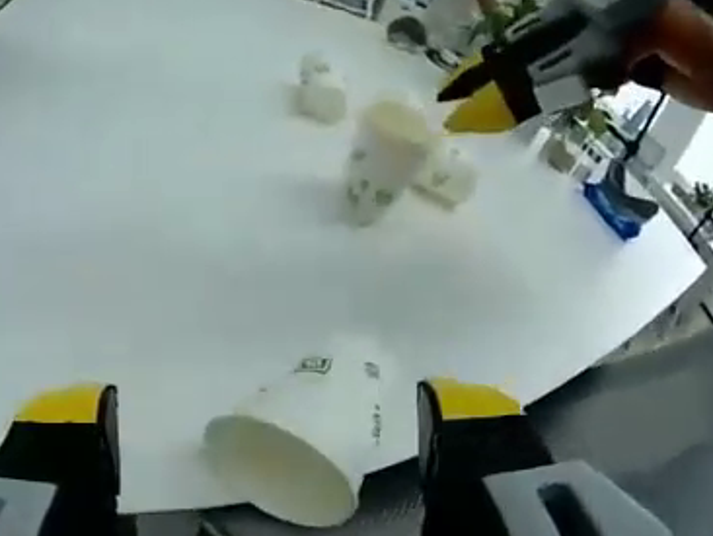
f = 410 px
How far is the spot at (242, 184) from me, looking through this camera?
Relative to the camera, the spot at (242, 184) sits at a depth of 338 mm.

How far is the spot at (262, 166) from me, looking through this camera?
Relative to the camera, the spot at (262, 166) sits at a depth of 367 mm.

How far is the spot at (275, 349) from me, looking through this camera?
Relative to the camera, the spot at (275, 349) sits at a depth of 250 mm.

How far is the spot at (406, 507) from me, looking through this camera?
Relative to the camera, the spot at (406, 507) sits at a depth of 216 mm.

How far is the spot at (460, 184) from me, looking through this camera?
Relative to the camera, the spot at (460, 184) sits at a depth of 447 mm.

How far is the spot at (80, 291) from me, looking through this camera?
Relative to the camera, the spot at (80, 291) sits at a depth of 205 mm.

